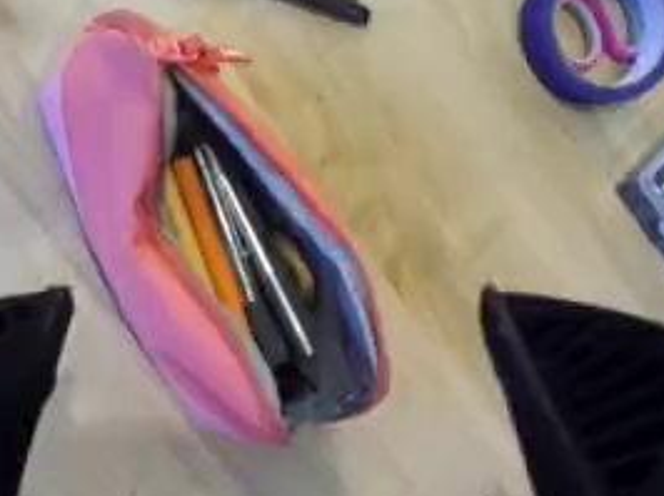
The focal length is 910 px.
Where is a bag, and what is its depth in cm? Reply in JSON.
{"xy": [138, 223], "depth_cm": 39.5}
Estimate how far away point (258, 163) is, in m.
0.40
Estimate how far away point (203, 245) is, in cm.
44.9
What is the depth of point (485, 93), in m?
0.55
